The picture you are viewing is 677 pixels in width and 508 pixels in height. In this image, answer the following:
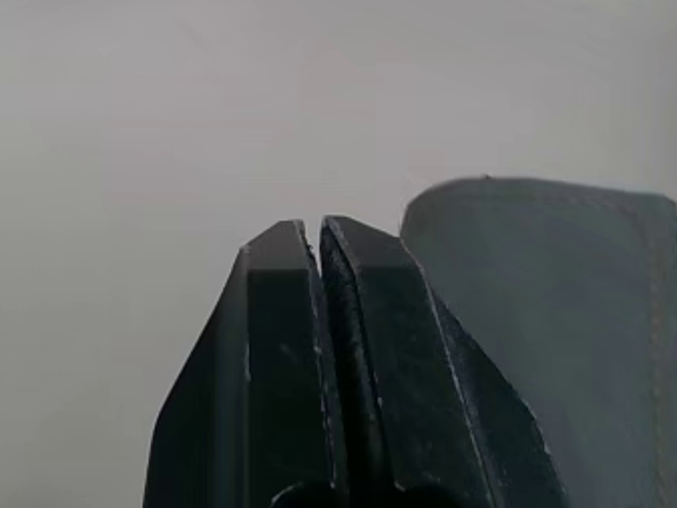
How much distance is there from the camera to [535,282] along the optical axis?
0.457ft

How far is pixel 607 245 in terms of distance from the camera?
0.142 m

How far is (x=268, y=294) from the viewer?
7.5 centimetres

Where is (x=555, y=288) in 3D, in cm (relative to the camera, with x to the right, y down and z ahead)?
(3.6, 0.5, 13.8)

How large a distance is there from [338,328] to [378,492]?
0.017 m

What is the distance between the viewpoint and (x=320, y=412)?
6.4 centimetres

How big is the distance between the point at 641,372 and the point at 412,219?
4.6cm

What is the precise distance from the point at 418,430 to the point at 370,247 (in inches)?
0.96

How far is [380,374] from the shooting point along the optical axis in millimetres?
67

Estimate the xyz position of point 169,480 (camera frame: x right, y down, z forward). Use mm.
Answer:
(-14, 18, 64)

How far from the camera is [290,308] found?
0.240ft

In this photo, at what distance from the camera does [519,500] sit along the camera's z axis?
0.205ft

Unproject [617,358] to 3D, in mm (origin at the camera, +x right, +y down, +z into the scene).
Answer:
(43, 16, 132)

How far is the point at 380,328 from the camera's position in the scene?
0.071 metres

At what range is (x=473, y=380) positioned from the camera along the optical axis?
0.231 feet
